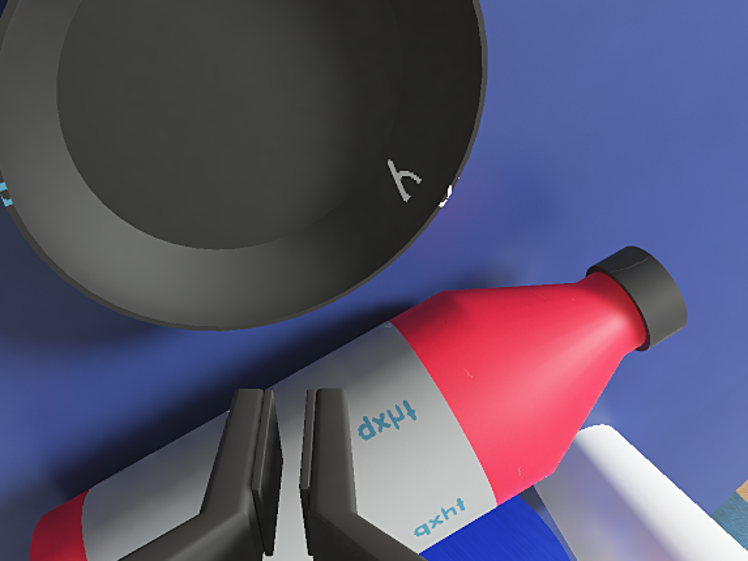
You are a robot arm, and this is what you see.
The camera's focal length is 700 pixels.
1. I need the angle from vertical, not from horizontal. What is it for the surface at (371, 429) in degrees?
24
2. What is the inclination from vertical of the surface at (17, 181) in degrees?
28
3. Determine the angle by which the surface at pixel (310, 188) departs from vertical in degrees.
90
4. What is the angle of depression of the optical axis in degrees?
44
